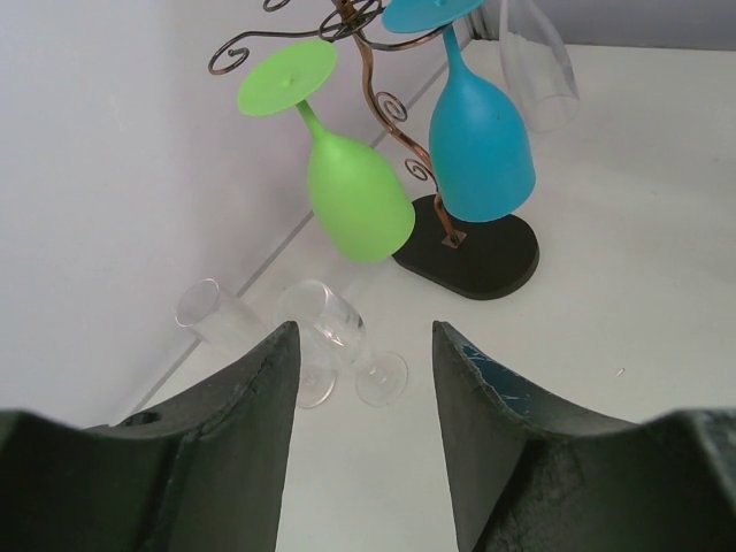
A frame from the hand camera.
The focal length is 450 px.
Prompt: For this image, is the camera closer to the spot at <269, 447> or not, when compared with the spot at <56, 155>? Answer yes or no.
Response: yes

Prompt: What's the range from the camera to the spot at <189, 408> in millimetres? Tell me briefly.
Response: Roughly 78 millimeters from the viewpoint.

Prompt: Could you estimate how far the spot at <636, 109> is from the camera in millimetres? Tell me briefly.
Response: I'd say 587 millimeters.

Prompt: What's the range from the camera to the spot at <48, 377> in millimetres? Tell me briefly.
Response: I'd say 622 millimeters.

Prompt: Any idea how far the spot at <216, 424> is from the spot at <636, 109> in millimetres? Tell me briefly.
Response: Straight line: 685 millimeters.

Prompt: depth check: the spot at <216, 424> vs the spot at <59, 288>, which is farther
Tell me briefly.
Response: The spot at <59, 288> is the farther one.

